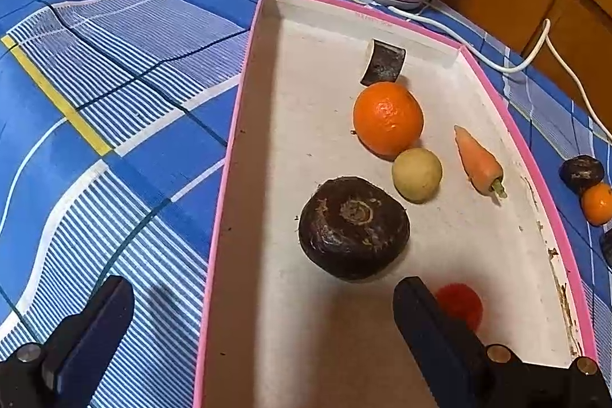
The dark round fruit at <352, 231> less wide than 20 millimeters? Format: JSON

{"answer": false}

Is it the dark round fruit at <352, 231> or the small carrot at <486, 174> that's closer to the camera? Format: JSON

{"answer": "dark round fruit"}

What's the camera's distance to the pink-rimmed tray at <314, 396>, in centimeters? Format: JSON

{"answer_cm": 10.6}

